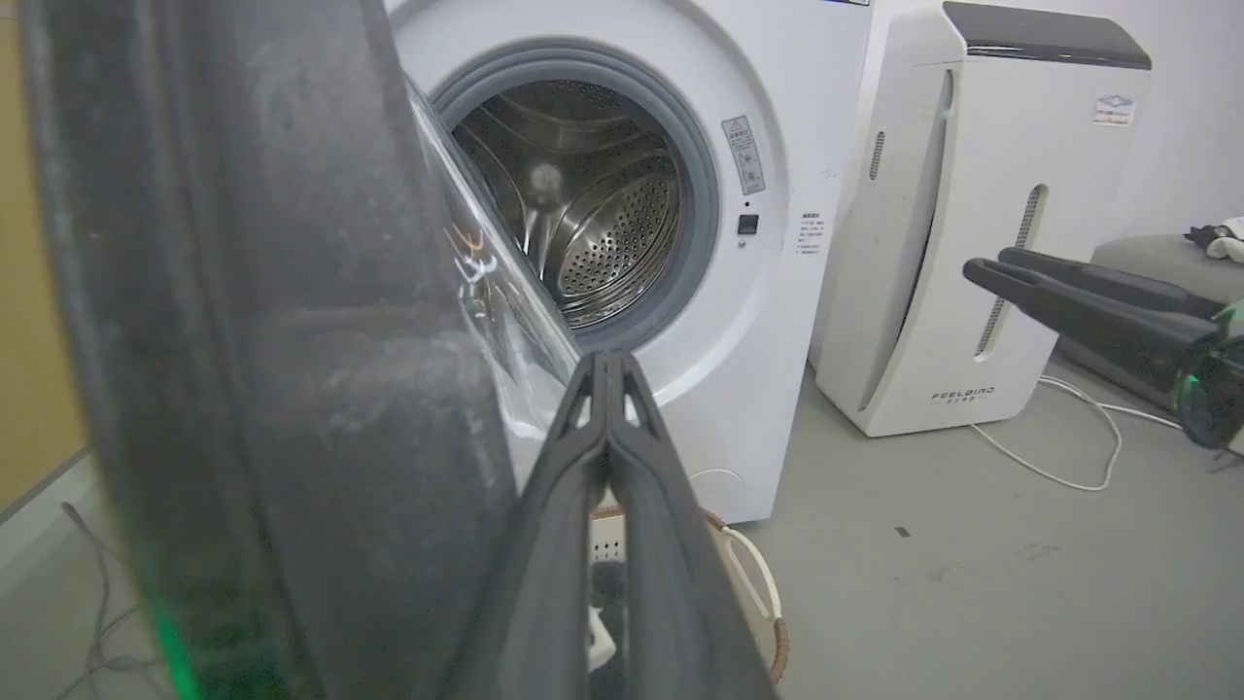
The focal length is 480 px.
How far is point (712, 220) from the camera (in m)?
0.52
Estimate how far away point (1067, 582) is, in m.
0.64
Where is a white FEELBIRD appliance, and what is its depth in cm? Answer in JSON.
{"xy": [972, 243], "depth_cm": 74.2}
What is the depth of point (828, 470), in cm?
86.9
